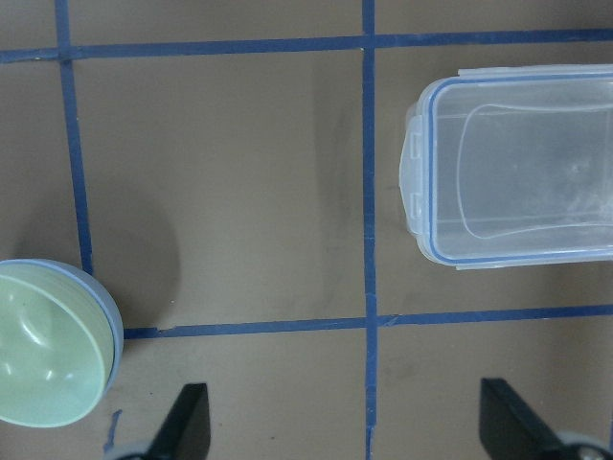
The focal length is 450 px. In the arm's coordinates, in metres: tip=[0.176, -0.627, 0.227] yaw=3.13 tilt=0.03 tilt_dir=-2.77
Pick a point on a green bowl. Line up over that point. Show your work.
Green bowl: pixel (56, 334)
Spot straight below the gripper: (314, 269)
Error right in the image ≈ -0.228 m
Error up in the image ≈ -0.052 m
Image right, in the arm's axes = (cos(yaw), sin(yaw)) = (cos(3.13), sin(3.13)) = (-1.000, 0.012)
Image up, in the arm's axes = (-sin(yaw), cos(yaw)) = (-0.012, -1.000)
Move = error right × image right + error up × image up = -0.228 × (-1.000, 0.012) + (-0.052) × (-0.012, -1.000) = (0.229, 0.049) m
New position = tip + move = (0.176, -0.627) + (0.229, 0.049) = (0.405, -0.578) m
Length of the move = √(0.229² + 0.049²) = 0.234 m
Lined up already (within 0.02 m)? 0.234 ≥ 0.02, so no
